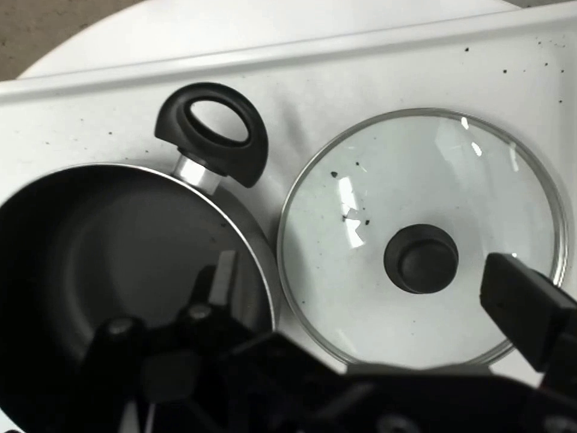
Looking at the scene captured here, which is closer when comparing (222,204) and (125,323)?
(125,323)

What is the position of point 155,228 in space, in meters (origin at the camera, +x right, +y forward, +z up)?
(-0.129, 0.424, -0.012)

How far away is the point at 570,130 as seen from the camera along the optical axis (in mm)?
378

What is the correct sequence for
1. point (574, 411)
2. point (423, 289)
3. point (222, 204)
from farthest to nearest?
point (423, 289), point (222, 204), point (574, 411)

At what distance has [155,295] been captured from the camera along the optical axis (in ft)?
1.44

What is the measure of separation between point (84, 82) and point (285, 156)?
0.627 ft

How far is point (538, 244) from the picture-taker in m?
0.40

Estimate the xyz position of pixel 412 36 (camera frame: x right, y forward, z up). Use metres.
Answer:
(0.101, 0.363, 0.147)

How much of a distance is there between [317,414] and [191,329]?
0.140ft

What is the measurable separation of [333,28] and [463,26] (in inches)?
4.10

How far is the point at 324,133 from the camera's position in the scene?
1.302 ft

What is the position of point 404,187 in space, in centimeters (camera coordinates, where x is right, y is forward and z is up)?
(10.4, 39.8, 2.6)

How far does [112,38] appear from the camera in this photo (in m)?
0.40

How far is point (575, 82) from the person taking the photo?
0.37m

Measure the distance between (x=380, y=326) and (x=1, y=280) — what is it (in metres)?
0.35

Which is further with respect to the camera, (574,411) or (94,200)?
(94,200)

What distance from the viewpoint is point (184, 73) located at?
0.39 metres

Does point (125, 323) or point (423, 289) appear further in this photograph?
point (423, 289)

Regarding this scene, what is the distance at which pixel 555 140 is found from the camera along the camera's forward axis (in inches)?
14.99

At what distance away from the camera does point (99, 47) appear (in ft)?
1.33

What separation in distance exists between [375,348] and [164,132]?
279 mm

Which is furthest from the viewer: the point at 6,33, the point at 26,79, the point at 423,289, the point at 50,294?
the point at 6,33

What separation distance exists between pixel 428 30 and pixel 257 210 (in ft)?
0.69
